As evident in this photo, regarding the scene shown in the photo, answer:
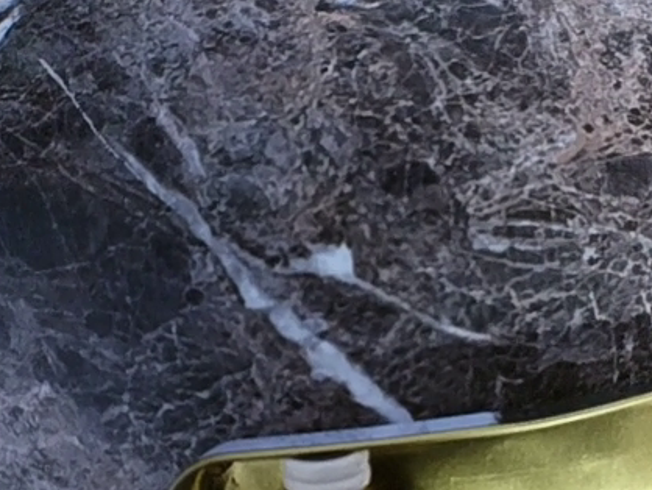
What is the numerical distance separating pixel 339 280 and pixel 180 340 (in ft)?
0.110

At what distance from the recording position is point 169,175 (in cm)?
10.2

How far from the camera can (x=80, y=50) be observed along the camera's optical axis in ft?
0.337

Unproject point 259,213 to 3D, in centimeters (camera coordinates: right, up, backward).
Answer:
(-1.3, 0.6, -10.1)

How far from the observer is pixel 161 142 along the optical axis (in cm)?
10.2

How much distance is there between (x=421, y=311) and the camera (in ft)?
0.327

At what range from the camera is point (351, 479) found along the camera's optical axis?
3.67 inches

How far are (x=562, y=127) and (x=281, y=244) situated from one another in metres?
0.060

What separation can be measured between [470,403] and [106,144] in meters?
0.090

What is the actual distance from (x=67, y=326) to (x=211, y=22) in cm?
6.9

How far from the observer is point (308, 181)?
0.101 meters

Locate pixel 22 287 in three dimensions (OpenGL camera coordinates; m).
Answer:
(-0.066, -0.009, -0.104)

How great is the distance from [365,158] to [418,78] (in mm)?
19

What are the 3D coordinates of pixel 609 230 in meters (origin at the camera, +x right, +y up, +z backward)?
(0.057, 0.004, -0.098)

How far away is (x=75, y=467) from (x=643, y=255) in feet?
0.429

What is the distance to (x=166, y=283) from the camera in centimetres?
10.2

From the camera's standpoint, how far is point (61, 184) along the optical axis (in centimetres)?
10.3

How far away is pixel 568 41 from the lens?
0.321 ft
